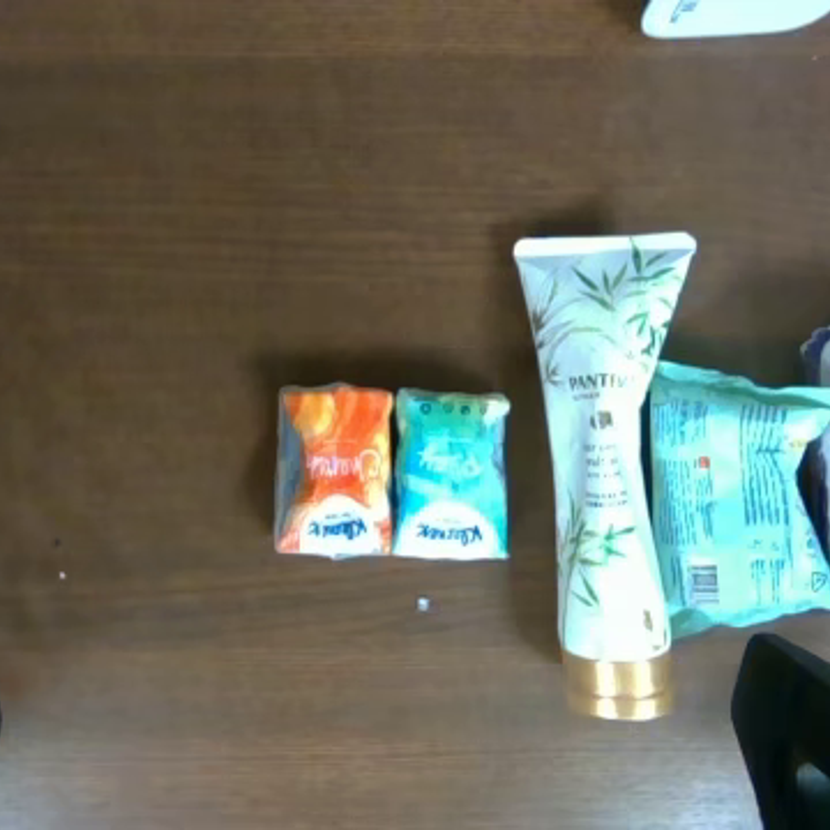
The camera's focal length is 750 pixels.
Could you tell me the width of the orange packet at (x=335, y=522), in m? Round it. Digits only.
0.05
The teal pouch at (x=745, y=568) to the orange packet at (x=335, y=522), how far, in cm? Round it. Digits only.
18
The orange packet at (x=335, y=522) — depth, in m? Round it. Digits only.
0.33
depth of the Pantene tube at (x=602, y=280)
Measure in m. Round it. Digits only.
0.32
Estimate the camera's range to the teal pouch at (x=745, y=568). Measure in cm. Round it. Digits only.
33
